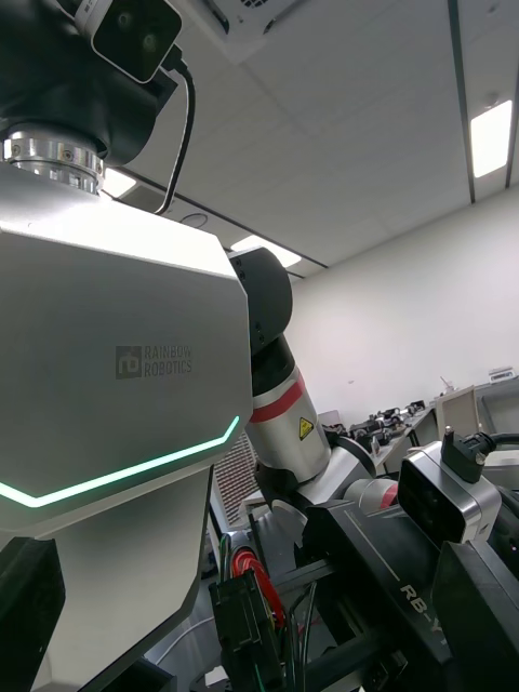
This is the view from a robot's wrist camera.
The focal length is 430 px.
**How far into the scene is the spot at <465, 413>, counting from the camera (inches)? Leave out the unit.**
113.7

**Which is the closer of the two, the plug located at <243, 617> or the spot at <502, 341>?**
plug located at <243, 617>

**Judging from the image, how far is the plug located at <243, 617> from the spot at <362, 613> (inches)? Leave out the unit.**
3.7

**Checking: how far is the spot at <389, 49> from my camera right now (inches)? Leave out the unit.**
94.2

